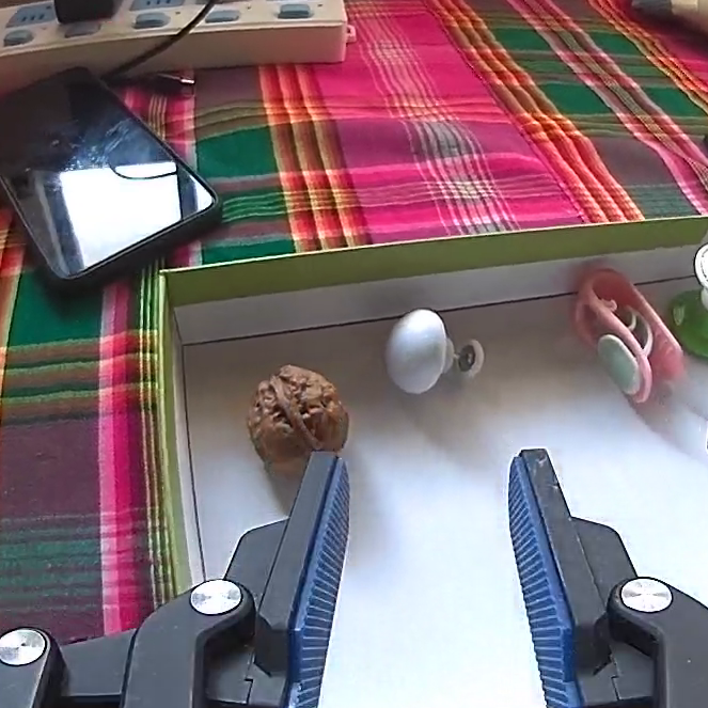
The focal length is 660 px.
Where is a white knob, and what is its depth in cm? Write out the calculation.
Location: (420, 349)
Edges: (400, 319), (434, 385)
Size in pixels = sqrt((434 - 400)^2 + (385 - 319)^2) = 74 px
True size: about 2.2 cm
Distance = focal length * true size / size in pixels = 660 * 2.2 / 74 = 19.6 cm
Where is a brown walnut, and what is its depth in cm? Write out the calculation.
Location: (297, 413)
Edges: (252, 443), (338, 393)
Size in pixels = sqrt((338 - 252)^2 + (443 - 393)^2) = 99 px
True size: about 2.7 cm
Distance = focal length * true size / size in pixels = 660 * 2.7 / 99 = 18.0 cm
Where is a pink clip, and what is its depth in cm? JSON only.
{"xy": [617, 328], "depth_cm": 21.4}
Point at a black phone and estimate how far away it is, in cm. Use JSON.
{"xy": [94, 171], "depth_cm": 25.0}
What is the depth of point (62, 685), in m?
0.063
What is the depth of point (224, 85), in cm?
32.1
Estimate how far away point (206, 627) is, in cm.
7.2
